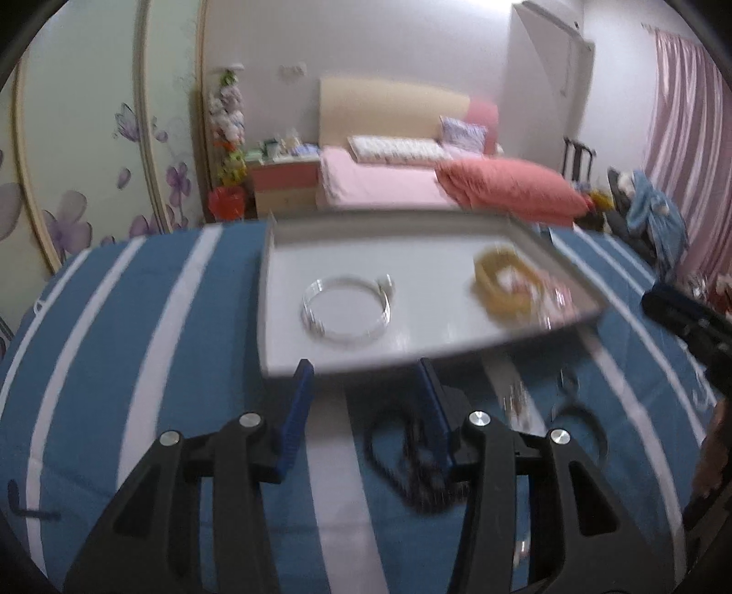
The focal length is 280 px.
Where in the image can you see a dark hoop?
[581,430]

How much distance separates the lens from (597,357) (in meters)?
0.199

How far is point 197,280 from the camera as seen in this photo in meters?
0.244

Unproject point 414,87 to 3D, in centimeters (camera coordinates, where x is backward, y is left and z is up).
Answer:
(-161.0, -35.7, 154.2)

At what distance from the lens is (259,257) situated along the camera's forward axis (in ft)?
0.912

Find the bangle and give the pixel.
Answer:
[348,310]

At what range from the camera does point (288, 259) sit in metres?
0.274

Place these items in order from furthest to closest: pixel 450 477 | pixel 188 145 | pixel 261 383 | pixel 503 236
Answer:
pixel 188 145
pixel 503 236
pixel 261 383
pixel 450 477

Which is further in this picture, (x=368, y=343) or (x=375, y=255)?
(x=375, y=255)

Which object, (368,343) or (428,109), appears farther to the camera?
(428,109)

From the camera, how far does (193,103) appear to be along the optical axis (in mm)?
1275

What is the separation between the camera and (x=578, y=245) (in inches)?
15.33

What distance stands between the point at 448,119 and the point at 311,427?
2.253m

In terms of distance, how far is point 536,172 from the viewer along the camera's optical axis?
1.100 meters

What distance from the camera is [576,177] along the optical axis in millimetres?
1830

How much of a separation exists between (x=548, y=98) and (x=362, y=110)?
1.873m

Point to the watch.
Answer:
(508, 288)

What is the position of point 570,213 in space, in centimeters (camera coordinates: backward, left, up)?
(-108.3, -101.9, 42.4)

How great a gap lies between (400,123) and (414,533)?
2.191 m

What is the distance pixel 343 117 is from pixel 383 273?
6.222ft

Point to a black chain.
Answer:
(402, 461)

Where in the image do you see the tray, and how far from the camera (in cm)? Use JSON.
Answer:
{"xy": [266, 297], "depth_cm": 19.7}
